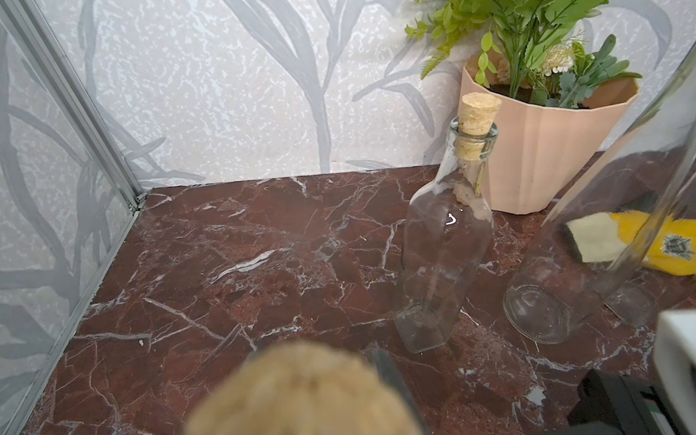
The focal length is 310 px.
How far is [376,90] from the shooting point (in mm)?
520

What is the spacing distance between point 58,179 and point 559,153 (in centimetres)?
71.0

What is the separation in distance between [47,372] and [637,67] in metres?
0.97

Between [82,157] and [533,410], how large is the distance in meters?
0.70

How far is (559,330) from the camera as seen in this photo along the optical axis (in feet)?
1.22

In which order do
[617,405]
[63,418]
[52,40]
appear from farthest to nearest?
[52,40] > [63,418] > [617,405]

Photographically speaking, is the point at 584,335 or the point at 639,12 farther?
the point at 639,12

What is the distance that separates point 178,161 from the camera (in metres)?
0.56

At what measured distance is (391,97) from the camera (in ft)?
1.75

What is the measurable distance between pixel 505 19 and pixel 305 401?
0.46 meters

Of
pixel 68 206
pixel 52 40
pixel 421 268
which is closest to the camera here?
pixel 421 268

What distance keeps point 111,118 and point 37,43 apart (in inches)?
5.21

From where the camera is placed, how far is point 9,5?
13.32 inches

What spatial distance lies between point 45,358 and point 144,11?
0.48 meters

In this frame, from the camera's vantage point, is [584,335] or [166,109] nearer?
[584,335]

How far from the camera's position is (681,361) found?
0.09 metres

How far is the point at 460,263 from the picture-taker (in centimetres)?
26.3

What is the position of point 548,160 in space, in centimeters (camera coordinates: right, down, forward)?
(25.5, -7.1, 41.6)

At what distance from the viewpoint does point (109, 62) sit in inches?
16.82

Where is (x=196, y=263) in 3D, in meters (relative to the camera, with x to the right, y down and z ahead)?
(-0.231, 0.064, 0.451)

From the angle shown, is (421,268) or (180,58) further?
(180,58)

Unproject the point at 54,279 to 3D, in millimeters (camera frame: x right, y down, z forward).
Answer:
(-435, 86, 421)

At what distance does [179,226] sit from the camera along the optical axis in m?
0.50
